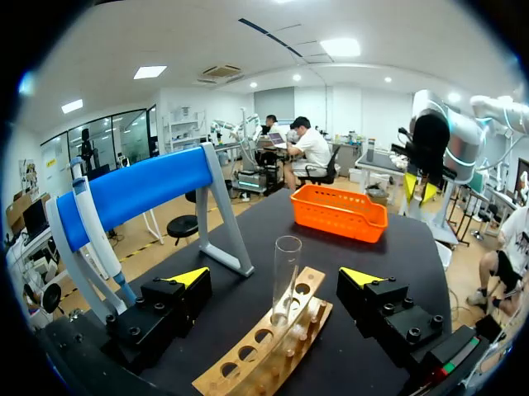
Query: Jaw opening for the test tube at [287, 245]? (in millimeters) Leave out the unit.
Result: 18
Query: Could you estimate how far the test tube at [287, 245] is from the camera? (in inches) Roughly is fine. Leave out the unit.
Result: 6
